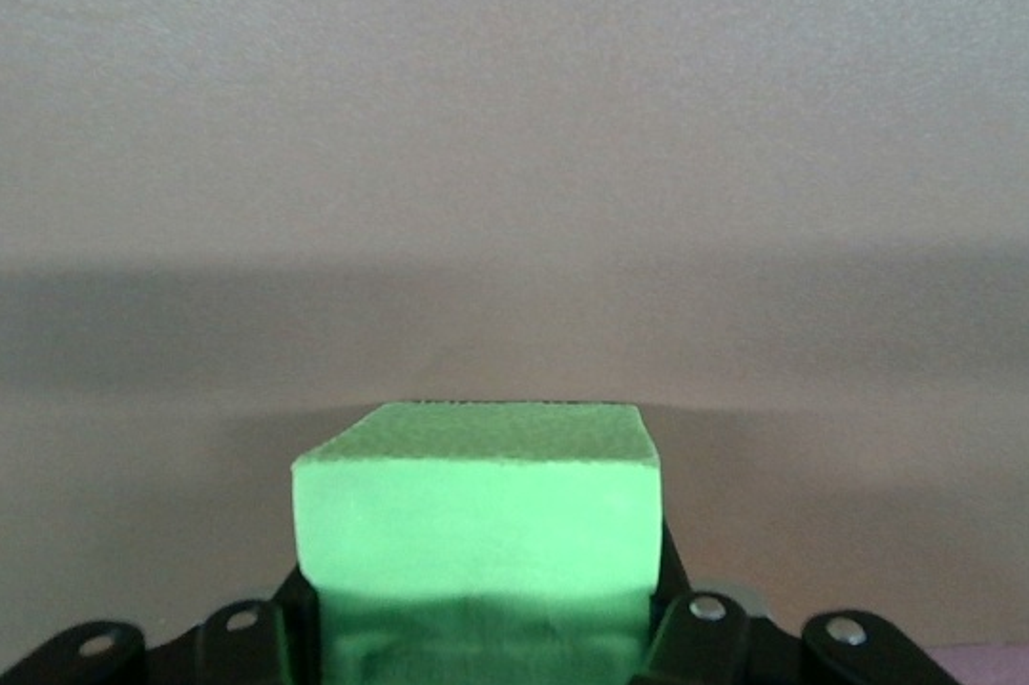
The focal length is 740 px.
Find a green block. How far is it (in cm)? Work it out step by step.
Position in the image: (480, 539)
Edges: (300, 561), (657, 561)
Size in pixels = 657 - 300 = 357 px
Physical size ≈ 5.8 cm
Distance from the camera = focal length × physical size / size in pixels = 740 × 5.8 / 357 = 12.0 cm
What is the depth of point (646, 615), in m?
0.118
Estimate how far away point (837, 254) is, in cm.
17.6
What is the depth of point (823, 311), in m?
0.178
